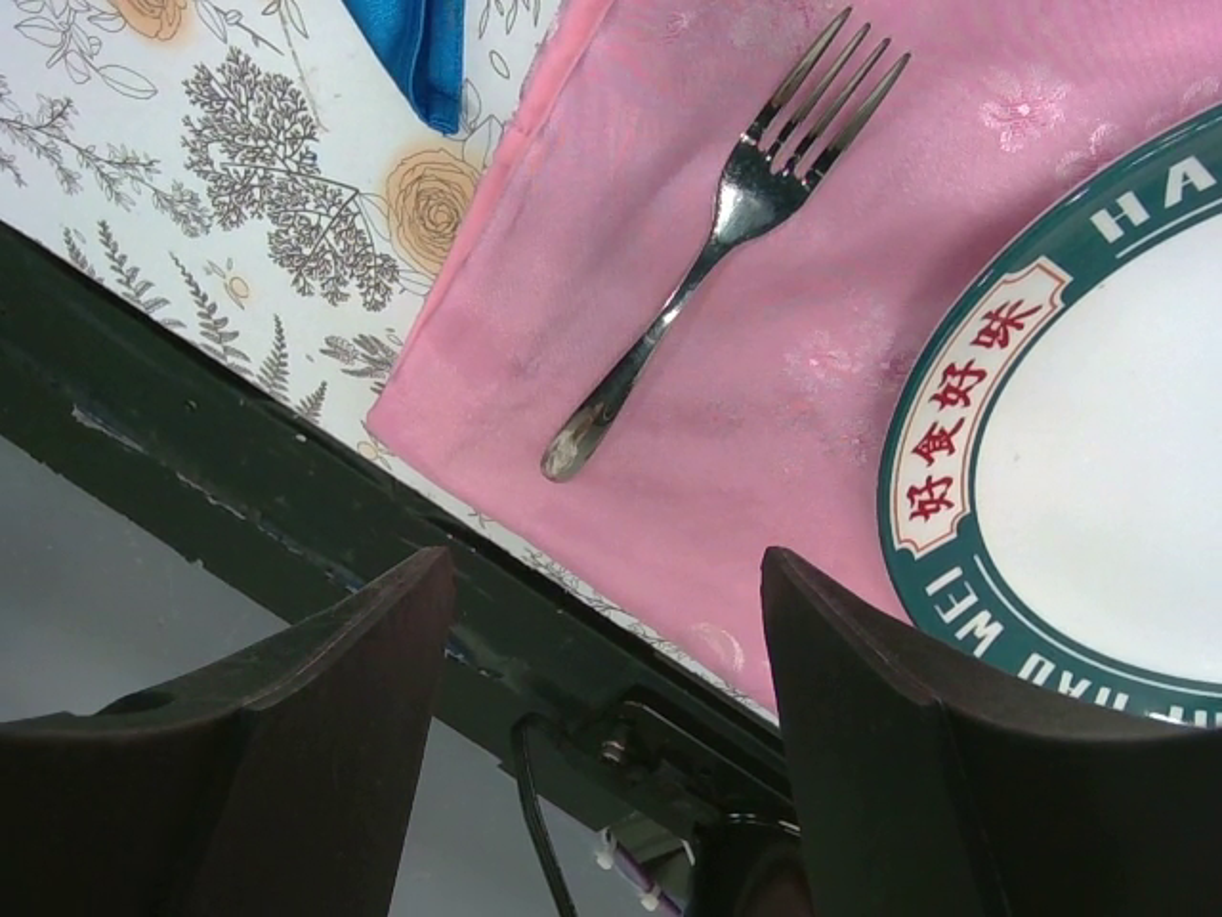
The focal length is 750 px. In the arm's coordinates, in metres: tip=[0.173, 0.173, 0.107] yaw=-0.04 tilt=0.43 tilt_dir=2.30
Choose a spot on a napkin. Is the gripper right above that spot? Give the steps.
Napkin: at (745, 444)
Spot straight below the gripper: (702, 372)
Gap right in the picture ≈ 0.015 m
Gap up in the picture ≈ -0.022 m
Picture right, in the arm's axes = (cos(yaw), sin(yaw)) = (cos(-0.04), sin(-0.04)) = (0.999, -0.040)
Picture up, in the arm's axes = (-sin(yaw), cos(yaw)) = (0.040, 0.999)
Move = gap right × picture right + gap up × picture up = 0.015 × (0.999, -0.040) + (-0.022) × (0.040, 0.999) = (0.014, -0.023) m
New position = tip + move = (0.173, 0.173) + (0.014, -0.023) = (0.187, 0.150) m
Distance to move = √(0.014² + (-0.023)²) = 0.027 m
Lined up (within 0.02 m)? 0.027 ≥ 0.02, so no
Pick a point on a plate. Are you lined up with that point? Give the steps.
Plate: at (1051, 488)
Spot straight below the gripper: (702, 372)
Gap right in the picture ≈ 0.100 m
Gap up in the picture ≈ -0.019 m
Picture right, in the arm's axes = (cos(yaw), sin(yaw)) = (cos(-0.04), sin(-0.04)) = (0.999, -0.040)
Picture up, in the arm's axes = (-sin(yaw), cos(yaw)) = (0.040, 0.999)
Move = gap right × picture right + gap up × picture up = 0.100 × (0.999, -0.040) + (-0.019) × (0.040, 0.999) = (0.099, -0.023) m
New position = tip + move = (0.173, 0.173) + (0.099, -0.023) = (0.272, 0.150) m
Distance to move = √(0.099² + (-0.023)²) = 0.102 m
Lined up (within 0.02 m)? 0.102 ≥ 0.02, so no
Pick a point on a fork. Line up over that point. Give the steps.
Fork: at (760, 195)
Spot straight below the gripper: (702, 372)
Gap right in the picture ≈ 0.013 m
Gap up in the picture ≈ 0.053 m
Picture right, in the arm's axes = (cos(yaw), sin(yaw)) = (cos(-0.04), sin(-0.04)) = (0.999, -0.040)
Picture up, in the arm's axes = (-sin(yaw), cos(yaw)) = (0.040, 0.999)
Move = gap right × picture right + gap up × picture up = 0.013 × (0.999, -0.040) + 0.053 × (0.040, 0.999) = (0.015, 0.052) m
New position = tip + move = (0.173, 0.173) + (0.015, 0.052) = (0.188, 0.225) m
Distance to move = √(0.015² + 0.052²) = 0.054 m
Lined up to begin with (within 0.02 m)? 0.054 ≥ 0.02, so no
